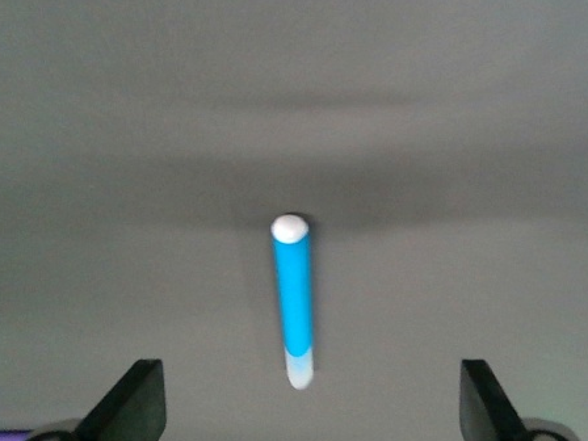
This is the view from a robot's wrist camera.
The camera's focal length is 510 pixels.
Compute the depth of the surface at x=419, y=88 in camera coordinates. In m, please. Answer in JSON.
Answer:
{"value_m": 0.178}
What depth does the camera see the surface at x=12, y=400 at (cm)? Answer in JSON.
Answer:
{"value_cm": 38.2}
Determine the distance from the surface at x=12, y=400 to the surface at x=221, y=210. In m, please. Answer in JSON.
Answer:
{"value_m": 0.262}
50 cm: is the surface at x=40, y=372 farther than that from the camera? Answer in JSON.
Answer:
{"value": false}
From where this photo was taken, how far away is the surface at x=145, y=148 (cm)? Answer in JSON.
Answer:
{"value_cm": 21.1}
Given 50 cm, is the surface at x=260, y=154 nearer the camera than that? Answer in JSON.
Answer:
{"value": true}
